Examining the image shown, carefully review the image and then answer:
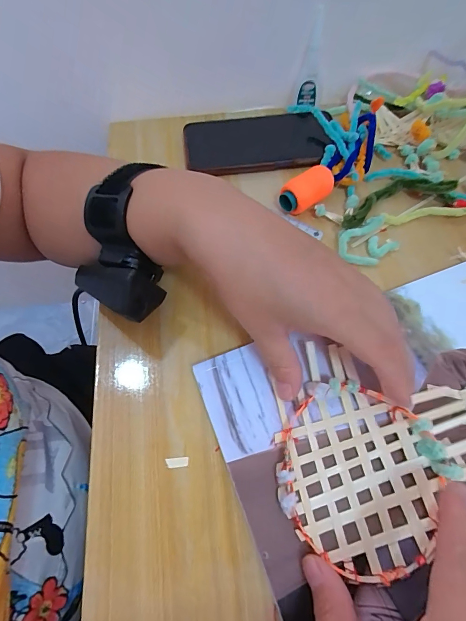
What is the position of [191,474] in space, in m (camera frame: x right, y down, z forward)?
(-0.027, 0.106, 0.214)

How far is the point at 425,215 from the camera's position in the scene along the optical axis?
1.012 feet

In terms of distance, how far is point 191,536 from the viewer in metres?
0.198

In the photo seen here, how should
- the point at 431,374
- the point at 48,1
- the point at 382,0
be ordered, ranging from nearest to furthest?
the point at 431,374, the point at 382,0, the point at 48,1

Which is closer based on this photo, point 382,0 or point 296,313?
point 296,313

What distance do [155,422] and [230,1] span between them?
0.369 metres

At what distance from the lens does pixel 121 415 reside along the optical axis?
23.3 cm

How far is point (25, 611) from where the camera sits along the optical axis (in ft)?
0.690

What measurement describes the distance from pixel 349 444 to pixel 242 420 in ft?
0.235

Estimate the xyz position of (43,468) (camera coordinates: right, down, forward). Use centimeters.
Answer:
(-14.6, 12.1, 25.4)

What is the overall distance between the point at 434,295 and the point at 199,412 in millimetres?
206

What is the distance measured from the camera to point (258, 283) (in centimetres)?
17.8

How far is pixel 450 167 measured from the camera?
34.8 centimetres

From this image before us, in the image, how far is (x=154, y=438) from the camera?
0.737 feet

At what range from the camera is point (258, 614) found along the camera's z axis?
0.181m

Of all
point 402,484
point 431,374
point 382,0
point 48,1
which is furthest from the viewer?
point 48,1

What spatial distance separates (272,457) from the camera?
213mm

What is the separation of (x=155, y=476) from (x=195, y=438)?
0.034 metres

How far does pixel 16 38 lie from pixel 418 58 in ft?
1.610

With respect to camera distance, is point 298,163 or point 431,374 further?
point 298,163

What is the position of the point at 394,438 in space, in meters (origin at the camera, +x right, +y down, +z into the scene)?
(0.106, 0.083, 0.216)

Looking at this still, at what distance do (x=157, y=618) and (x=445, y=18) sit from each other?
0.554 m

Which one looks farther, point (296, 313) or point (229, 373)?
point (229, 373)
